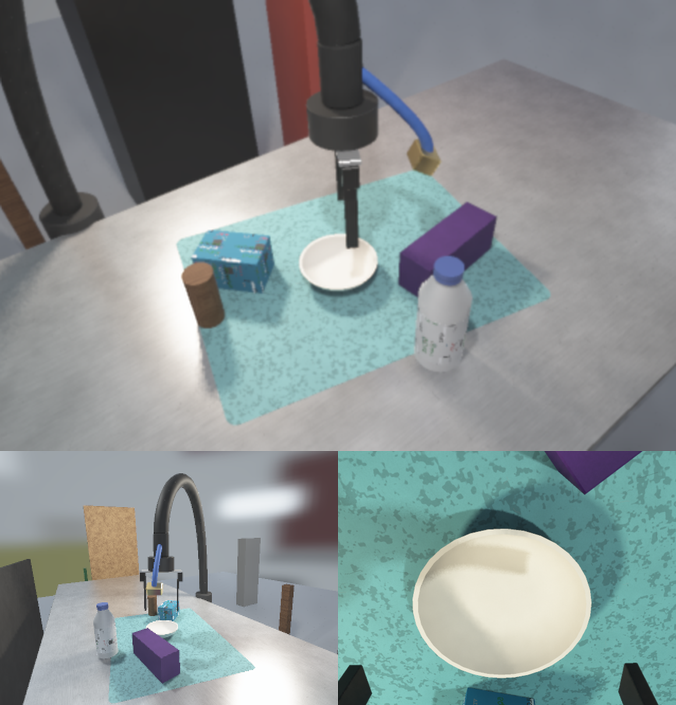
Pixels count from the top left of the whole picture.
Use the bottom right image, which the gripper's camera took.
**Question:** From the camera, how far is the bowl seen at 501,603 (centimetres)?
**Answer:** Somewhere near 19.7 centimetres.

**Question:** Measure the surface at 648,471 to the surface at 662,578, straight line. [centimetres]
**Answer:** They're about 7.4 centimetres apart.

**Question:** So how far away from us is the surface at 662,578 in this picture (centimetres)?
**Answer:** Close to 19.4 centimetres.

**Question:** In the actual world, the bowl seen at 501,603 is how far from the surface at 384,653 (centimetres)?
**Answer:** About 10.1 centimetres, straight-line.

